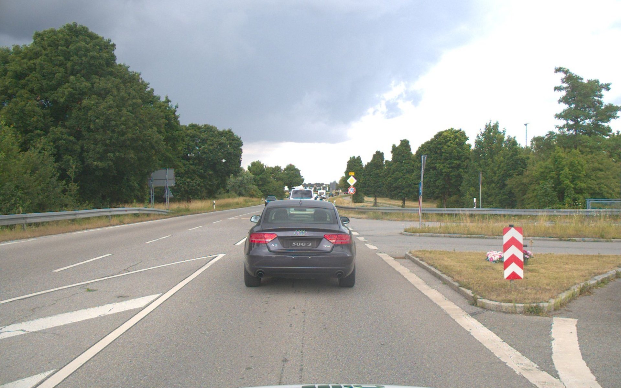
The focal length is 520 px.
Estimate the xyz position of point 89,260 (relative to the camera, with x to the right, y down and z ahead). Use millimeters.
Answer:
(-5206, 1516, 11998)

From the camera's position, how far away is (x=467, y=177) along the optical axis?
53.3 meters

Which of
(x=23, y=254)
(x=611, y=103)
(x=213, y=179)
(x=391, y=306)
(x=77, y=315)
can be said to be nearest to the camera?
(x=77, y=315)

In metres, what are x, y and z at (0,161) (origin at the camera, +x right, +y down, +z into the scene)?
(-11.64, -1.04, 19.27)

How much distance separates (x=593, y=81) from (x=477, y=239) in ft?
84.6

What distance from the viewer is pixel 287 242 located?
25.5 ft

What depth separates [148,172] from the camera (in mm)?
35979

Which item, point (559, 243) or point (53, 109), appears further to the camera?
point (53, 109)

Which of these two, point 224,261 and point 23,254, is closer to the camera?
point 224,261

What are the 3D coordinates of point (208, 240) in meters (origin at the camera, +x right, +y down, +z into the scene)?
(-3.57, 1.58, 17.38)

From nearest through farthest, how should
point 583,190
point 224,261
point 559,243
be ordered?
point 224,261 < point 559,243 < point 583,190

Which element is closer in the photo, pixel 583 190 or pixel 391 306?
pixel 391 306

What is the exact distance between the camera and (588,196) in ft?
103

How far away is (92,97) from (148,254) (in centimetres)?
2269

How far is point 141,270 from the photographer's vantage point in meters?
10.3

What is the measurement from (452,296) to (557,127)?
35040mm

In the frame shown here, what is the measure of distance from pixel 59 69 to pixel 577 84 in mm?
34644

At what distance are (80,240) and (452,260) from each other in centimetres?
1185

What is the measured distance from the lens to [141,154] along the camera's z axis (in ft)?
123

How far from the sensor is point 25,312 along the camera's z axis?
6638 millimetres

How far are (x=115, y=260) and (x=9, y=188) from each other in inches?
414

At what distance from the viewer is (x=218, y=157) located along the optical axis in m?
65.1

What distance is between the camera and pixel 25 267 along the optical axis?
10.5 metres
